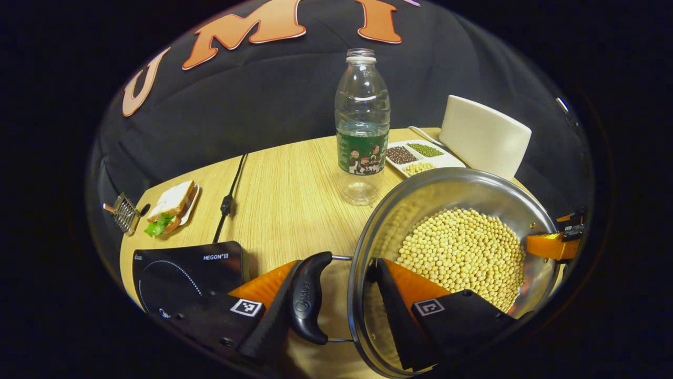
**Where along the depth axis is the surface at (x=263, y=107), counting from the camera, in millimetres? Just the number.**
368

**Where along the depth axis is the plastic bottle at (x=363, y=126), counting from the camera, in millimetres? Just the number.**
159

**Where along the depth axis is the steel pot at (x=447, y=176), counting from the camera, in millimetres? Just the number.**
165

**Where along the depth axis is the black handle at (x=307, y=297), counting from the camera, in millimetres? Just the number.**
83

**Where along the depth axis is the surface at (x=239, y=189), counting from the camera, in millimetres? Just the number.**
289

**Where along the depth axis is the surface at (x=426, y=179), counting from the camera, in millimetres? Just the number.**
162

